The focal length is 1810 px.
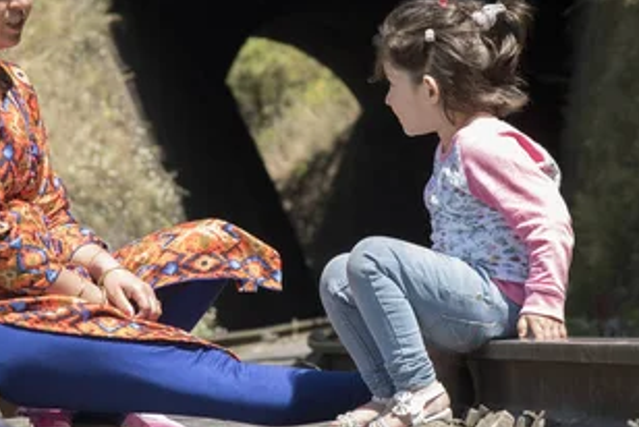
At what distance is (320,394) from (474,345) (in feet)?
1.43

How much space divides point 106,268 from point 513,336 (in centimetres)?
107

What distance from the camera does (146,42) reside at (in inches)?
664

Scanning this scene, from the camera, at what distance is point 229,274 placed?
15.6ft

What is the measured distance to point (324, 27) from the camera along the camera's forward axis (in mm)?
26060

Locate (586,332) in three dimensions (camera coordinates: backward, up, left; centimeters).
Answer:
(-1101, -72, -162)

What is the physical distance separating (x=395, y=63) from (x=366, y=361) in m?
0.79

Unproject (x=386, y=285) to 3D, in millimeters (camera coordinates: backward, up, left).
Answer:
(-4379, -172, -163)

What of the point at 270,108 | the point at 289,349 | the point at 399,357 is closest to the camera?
the point at 399,357

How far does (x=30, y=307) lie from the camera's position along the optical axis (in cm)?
437

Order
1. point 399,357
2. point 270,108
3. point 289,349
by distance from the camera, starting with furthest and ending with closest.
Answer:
point 270,108
point 289,349
point 399,357

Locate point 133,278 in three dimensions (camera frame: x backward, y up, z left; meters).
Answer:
(-4.51, -0.16, 0.46)

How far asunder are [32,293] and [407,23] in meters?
1.19

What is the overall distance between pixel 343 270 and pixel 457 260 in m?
0.33

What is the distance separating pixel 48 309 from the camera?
172 inches

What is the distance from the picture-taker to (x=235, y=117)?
21.3 m

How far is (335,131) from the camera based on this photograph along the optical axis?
3225 centimetres

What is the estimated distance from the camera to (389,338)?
4.34 m

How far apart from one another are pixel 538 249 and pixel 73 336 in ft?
3.75

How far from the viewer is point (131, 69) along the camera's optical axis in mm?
15336

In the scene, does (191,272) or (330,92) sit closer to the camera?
(191,272)

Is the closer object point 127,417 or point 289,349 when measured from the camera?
point 127,417

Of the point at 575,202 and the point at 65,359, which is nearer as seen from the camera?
the point at 65,359
